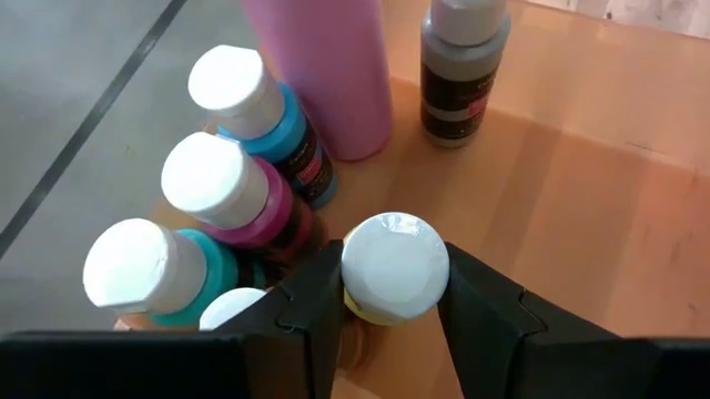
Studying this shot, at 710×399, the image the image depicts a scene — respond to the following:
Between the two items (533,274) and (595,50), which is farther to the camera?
(595,50)

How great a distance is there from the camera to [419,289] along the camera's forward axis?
0.285 feet

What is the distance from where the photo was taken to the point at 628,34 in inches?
7.99

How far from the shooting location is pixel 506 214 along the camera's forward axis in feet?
0.605

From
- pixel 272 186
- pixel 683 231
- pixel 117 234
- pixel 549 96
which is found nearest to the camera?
pixel 117 234

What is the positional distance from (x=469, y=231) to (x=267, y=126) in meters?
0.114

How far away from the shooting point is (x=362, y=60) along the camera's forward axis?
0.450 ft

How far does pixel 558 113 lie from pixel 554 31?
0.056 metres

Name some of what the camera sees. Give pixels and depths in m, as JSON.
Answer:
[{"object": "white-capped yellow bottle", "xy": [394, 272], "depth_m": 0.088}]

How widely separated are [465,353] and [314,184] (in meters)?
0.110

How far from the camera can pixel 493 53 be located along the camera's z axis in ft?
0.439

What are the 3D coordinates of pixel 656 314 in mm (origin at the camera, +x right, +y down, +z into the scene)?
(134, 50, 159)

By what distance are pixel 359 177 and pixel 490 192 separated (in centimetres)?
7.1

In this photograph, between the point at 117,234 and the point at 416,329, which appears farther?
the point at 416,329

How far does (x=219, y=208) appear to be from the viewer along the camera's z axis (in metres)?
0.103

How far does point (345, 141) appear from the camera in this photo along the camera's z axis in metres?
0.186

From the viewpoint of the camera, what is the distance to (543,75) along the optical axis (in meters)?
0.205

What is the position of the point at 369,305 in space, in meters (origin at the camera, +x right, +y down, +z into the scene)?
(0.003, 0.025, 0.089)
